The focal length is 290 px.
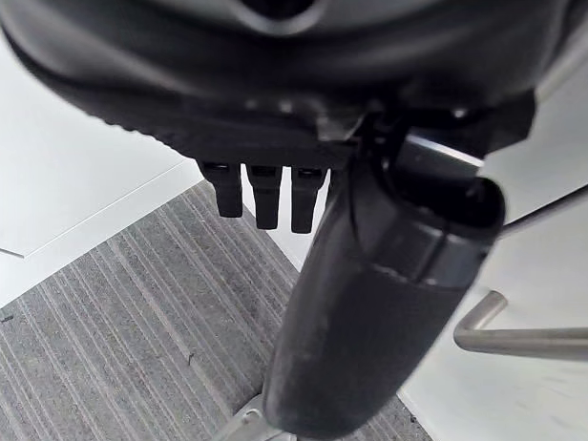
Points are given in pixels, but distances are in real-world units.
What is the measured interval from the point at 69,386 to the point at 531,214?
80.9cm

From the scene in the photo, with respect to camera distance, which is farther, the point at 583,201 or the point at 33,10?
the point at 583,201

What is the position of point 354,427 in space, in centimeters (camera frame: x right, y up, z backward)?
(1.8, -6.2, -8.4)

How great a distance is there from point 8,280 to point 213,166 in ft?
2.40

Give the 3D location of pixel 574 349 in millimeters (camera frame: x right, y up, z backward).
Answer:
(108, -50, -104)

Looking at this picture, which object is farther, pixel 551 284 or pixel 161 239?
pixel 161 239

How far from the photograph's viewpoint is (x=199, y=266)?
26.03 inches

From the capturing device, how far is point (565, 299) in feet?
0.46

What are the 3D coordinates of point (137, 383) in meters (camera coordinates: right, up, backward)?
(-0.315, -0.329, -0.597)

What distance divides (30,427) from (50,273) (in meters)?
0.30

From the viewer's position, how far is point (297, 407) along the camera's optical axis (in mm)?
79

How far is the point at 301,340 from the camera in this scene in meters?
0.07

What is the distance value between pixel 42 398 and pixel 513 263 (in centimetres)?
83.5

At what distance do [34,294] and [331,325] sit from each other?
0.83 m

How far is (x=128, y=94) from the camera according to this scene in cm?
5.0

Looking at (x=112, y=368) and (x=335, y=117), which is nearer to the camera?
(x=335, y=117)

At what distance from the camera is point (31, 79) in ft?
1.20

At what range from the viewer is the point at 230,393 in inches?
22.83

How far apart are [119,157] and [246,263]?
12.40 inches

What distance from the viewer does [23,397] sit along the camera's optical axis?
0.59m

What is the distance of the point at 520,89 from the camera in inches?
1.69

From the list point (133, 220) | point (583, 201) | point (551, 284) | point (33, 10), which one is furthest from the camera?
point (133, 220)

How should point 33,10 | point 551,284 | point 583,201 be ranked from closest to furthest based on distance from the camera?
point 33,10 < point 583,201 < point 551,284
